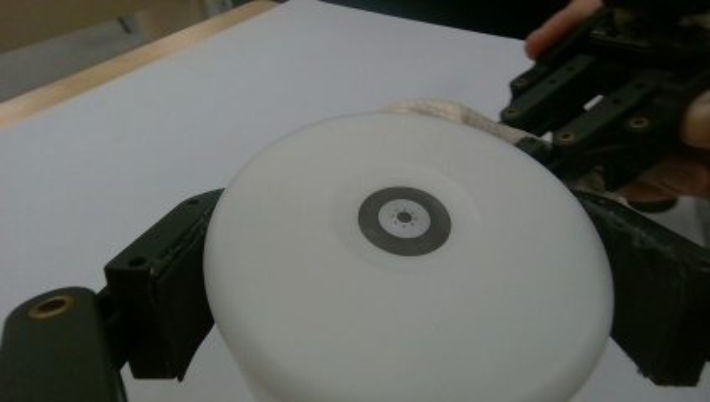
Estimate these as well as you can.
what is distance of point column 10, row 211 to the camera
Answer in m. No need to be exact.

0.24

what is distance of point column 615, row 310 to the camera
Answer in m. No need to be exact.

0.08

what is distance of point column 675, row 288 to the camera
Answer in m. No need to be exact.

0.06

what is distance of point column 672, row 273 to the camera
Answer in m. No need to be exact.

0.06

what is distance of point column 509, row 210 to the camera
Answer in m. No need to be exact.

0.08

